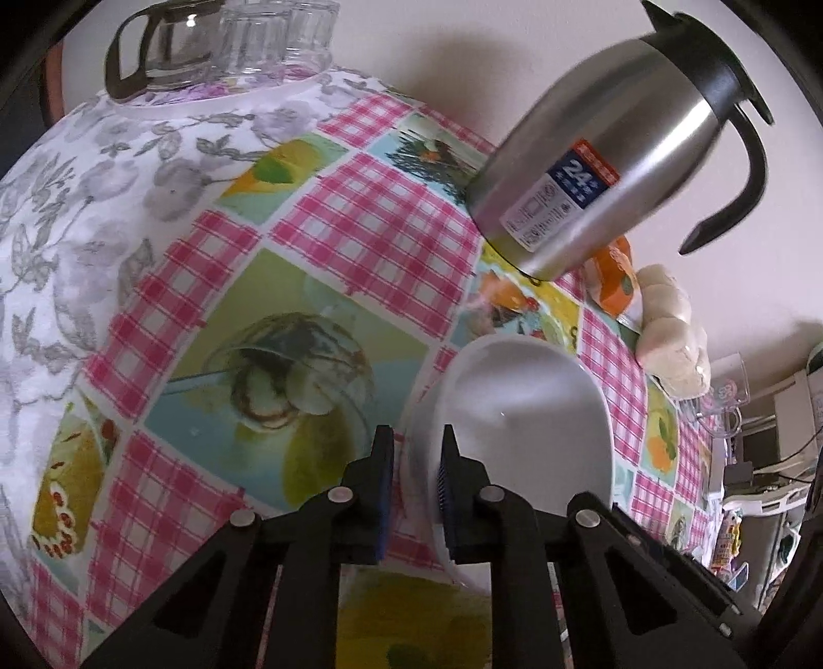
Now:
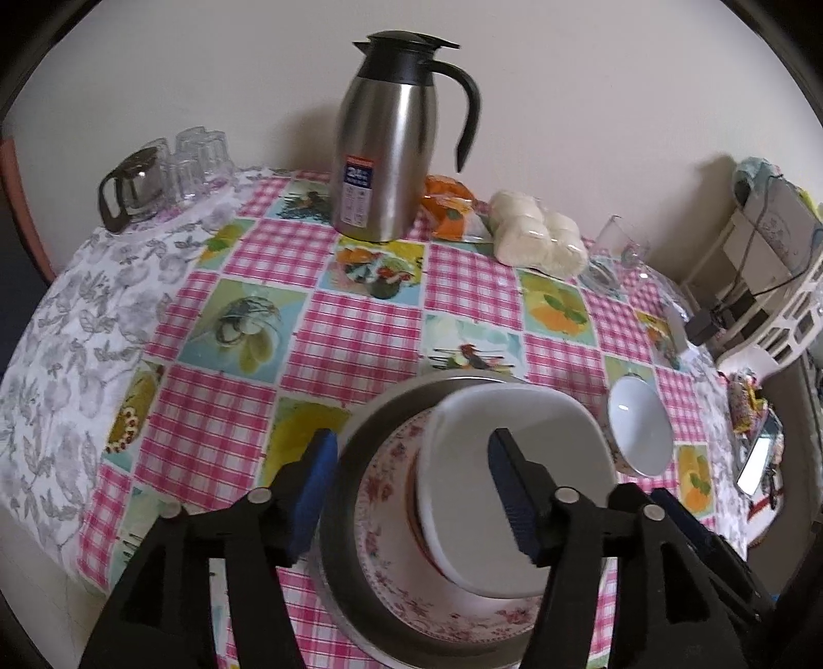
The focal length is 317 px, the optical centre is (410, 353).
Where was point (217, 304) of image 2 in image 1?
[245, 310]
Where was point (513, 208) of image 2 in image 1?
[677, 305]
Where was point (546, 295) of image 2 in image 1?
[660, 418]
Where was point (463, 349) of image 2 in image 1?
hidden
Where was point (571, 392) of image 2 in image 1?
hidden
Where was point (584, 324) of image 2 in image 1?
[673, 461]
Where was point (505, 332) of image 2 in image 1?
[626, 468]
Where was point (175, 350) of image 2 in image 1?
[142, 395]
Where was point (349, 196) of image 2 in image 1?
[541, 198]
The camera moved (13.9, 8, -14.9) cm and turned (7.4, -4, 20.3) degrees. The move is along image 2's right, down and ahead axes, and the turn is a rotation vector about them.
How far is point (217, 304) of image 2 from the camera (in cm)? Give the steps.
In image 1: (245, 310)
Lens distortion: too large to triangulate
Estimated depth ≈ 29.9 cm
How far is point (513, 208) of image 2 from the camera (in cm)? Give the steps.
In image 1: (677, 305)
Lens distortion: too large to triangulate
Estimated depth ≈ 39.6 cm
